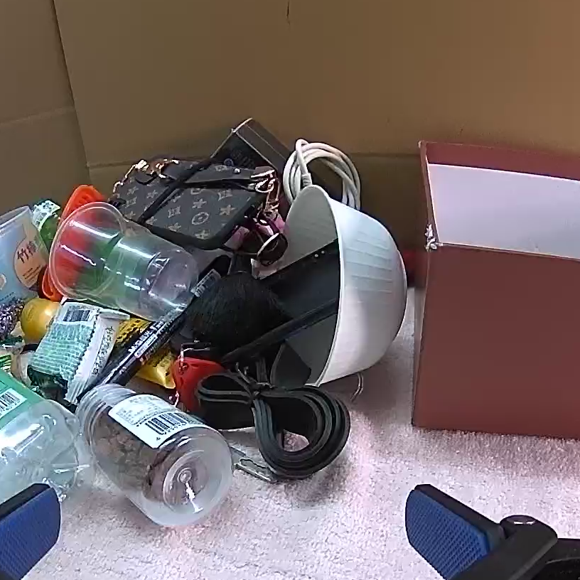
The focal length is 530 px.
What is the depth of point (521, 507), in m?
0.22
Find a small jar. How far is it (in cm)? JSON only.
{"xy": [171, 463], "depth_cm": 22.1}
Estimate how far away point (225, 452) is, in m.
0.24
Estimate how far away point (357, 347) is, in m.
0.26
